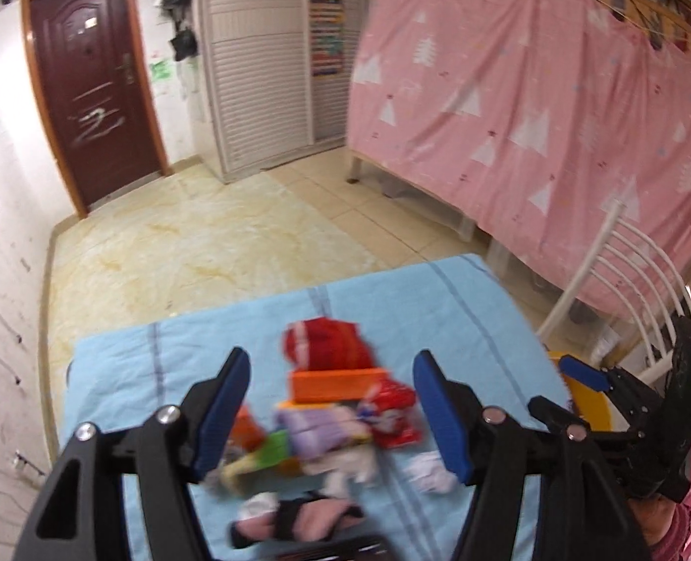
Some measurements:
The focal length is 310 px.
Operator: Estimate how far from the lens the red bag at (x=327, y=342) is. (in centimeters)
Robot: about 29.2 cm
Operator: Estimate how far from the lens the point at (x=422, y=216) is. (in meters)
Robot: about 1.779 m
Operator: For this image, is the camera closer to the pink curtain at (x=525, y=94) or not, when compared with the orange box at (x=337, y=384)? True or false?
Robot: false
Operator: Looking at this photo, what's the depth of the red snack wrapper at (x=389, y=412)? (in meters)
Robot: about 0.233 m
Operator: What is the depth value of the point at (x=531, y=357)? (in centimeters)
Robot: about 31.1 cm
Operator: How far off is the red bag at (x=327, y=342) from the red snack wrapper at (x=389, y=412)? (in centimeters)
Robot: about 9.3 cm
